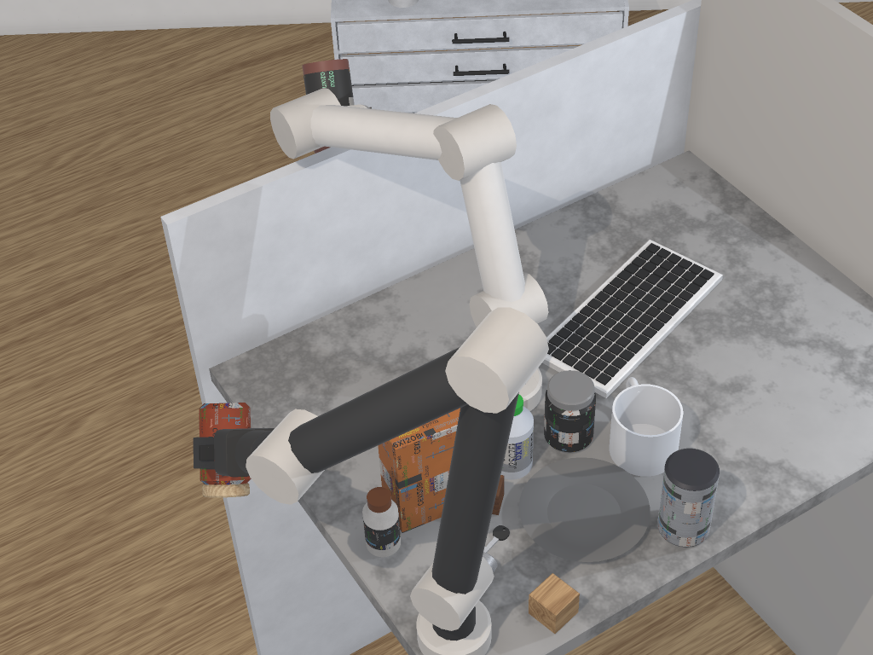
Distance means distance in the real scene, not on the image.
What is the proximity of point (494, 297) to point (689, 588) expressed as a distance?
1235 mm

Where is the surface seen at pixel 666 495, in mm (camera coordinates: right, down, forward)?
(282, 206, 1760)

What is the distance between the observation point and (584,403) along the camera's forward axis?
1855mm

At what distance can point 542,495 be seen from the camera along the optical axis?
186.1cm

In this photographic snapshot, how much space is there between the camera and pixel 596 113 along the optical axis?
2208mm

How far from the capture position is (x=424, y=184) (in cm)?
209.5

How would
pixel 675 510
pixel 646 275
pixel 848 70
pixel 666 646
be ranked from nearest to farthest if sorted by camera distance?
pixel 675 510 → pixel 848 70 → pixel 646 275 → pixel 666 646

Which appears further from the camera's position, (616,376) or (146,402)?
(146,402)

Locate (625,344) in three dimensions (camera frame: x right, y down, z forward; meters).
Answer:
(0.268, 0.024, 2.035)

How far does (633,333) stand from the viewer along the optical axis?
6.726 ft

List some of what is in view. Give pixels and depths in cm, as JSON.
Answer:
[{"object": "bottle", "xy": [381, 523], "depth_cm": 176.3}, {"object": "keyboard", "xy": [629, 315], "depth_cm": 207.8}]

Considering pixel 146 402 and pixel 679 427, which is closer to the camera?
pixel 679 427

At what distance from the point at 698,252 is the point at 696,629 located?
3.058ft

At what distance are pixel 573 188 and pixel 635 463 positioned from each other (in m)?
0.577

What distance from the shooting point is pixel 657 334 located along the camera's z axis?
2.050 meters

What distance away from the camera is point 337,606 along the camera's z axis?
2.651m

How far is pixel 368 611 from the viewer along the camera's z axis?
2721 millimetres

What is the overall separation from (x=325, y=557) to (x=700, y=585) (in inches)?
31.61
